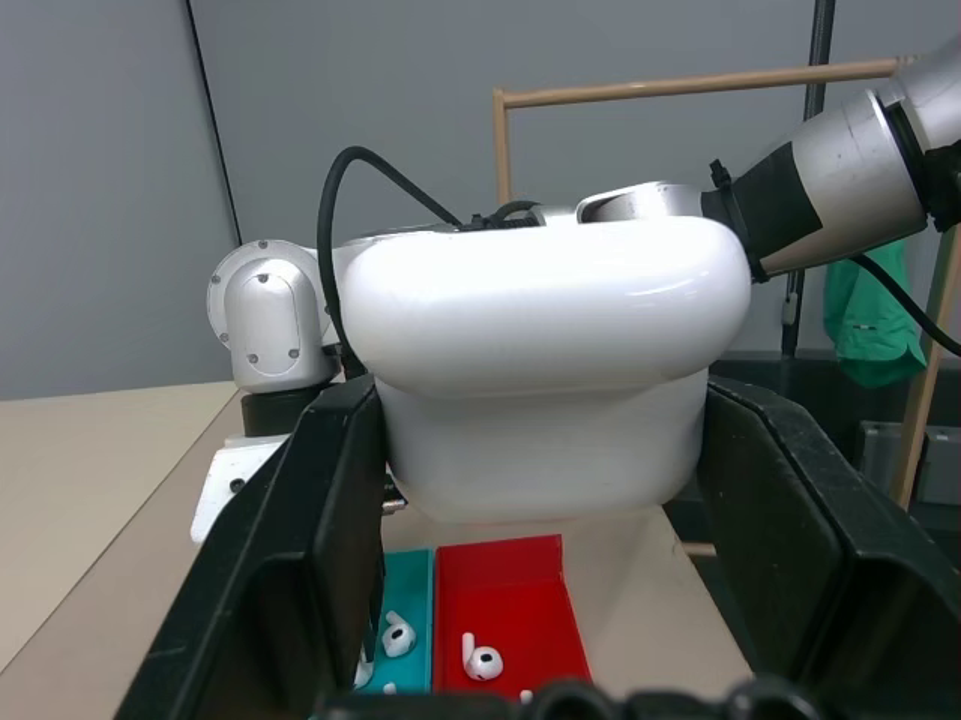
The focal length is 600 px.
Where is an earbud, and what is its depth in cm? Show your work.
Location: (482, 660)
Edges: (463, 657), (500, 657)
Size in pixels = 500 - 463 = 37 px
Physical size ~ 1.8 cm
Depth = focal length * physical size / size in pixels = 600 * 1.8 / 37 = 29.2 cm
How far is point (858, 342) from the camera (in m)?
0.880
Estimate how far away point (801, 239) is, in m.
0.261
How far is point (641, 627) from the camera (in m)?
0.300
